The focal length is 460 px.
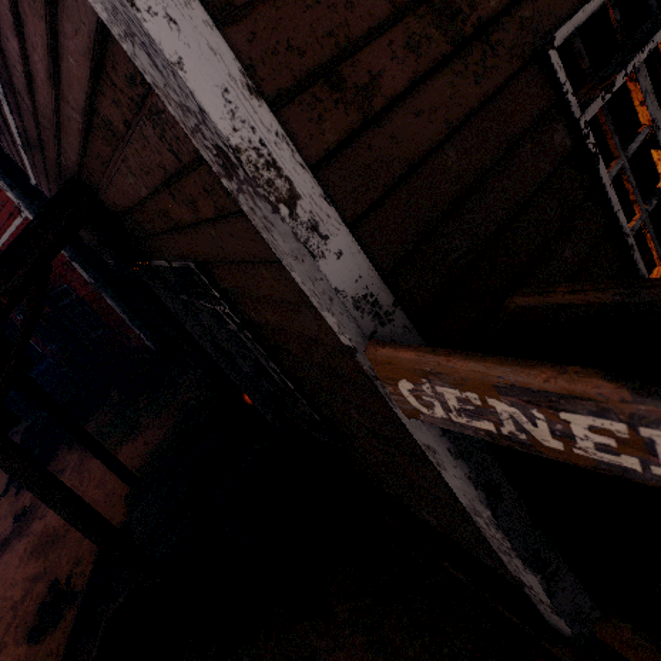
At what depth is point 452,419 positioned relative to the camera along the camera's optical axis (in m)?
1.15

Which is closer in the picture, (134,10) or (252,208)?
(134,10)

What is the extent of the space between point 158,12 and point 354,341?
109cm

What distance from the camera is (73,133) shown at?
244 centimetres

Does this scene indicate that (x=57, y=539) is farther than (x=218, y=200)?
Yes

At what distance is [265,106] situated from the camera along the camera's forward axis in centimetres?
119

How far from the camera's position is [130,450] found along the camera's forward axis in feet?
29.1

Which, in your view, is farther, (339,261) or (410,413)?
(339,261)

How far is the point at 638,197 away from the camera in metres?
2.33

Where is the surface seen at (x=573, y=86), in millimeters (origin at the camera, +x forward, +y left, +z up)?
(4878, -2654, 2700)

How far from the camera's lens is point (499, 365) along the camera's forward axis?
0.92 metres

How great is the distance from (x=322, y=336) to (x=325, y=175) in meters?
0.68

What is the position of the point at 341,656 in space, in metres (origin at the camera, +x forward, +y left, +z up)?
(4.08, -0.07, -2.63)

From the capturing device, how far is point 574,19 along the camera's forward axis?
1793 millimetres

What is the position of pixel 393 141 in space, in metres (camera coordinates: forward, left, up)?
(1.46, -0.21, 0.63)

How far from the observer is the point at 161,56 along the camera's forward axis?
1054 mm

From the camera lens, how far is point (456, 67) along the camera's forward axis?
5.12ft

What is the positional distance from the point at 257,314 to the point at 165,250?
3.36 ft

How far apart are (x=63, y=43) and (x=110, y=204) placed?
1789mm

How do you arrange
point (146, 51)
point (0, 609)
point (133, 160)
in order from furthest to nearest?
point (0, 609) → point (133, 160) → point (146, 51)

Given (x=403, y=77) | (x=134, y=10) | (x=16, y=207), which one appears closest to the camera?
(x=134, y=10)

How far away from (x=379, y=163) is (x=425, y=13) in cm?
56

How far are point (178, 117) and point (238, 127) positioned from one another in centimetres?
21
